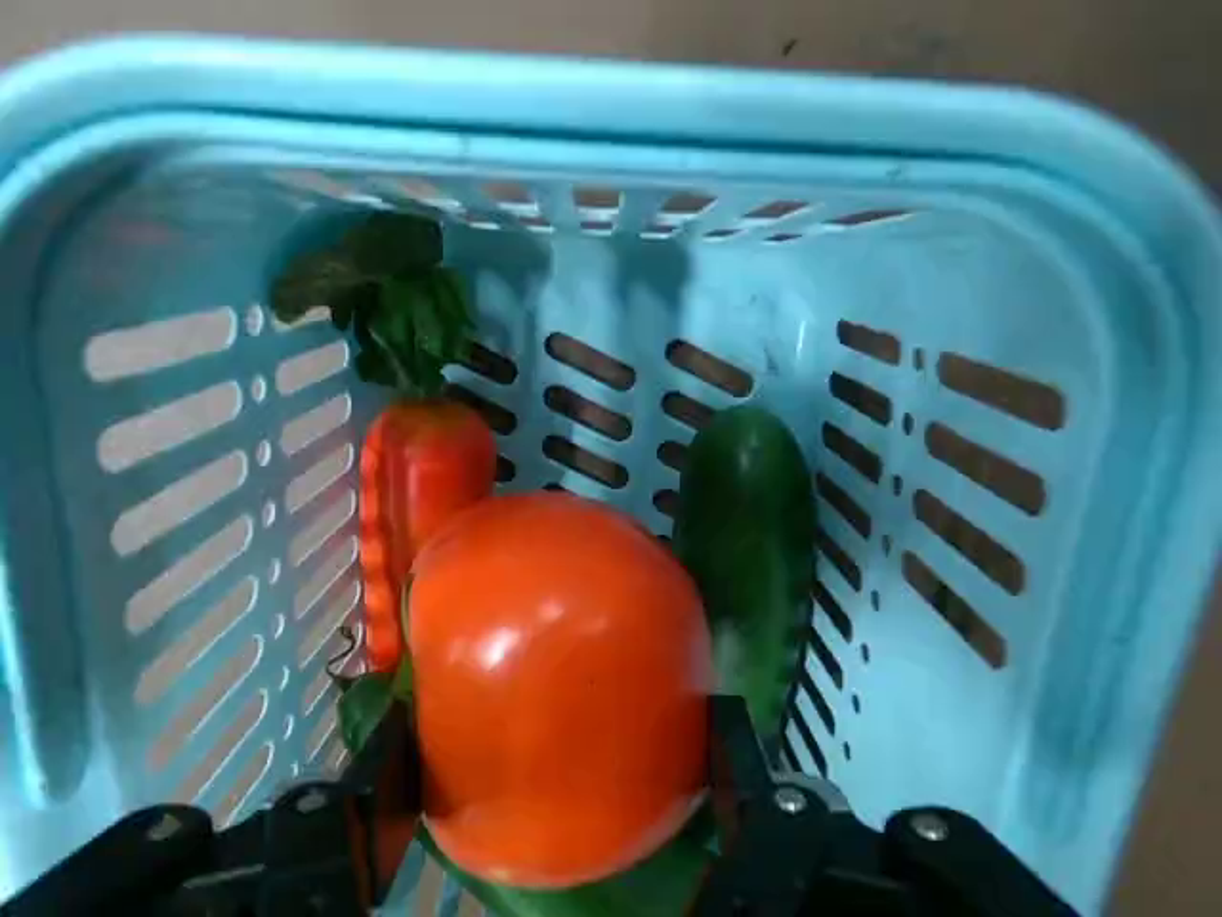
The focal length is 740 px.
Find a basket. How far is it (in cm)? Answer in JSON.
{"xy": [961, 281], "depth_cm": 15.7}
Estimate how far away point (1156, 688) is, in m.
0.12
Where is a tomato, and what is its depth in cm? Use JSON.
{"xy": [558, 631], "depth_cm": 13.3}
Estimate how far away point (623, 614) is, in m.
0.14
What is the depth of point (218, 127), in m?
0.10
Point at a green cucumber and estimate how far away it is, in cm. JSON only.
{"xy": [745, 520], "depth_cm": 23.8}
